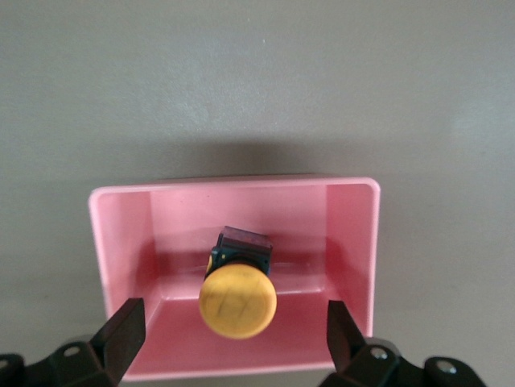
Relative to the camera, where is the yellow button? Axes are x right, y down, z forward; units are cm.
(-1.0, 5.0, 15.2)
